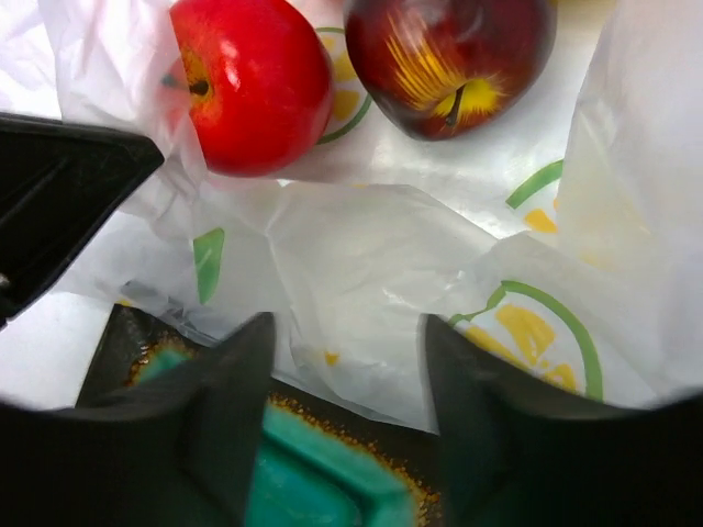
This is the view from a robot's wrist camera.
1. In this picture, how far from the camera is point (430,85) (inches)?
6.3
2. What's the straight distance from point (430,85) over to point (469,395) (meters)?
0.116
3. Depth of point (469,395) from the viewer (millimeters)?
89
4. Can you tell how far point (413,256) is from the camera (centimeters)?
19.8
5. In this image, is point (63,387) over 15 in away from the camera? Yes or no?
no
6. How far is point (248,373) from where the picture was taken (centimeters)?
11.3
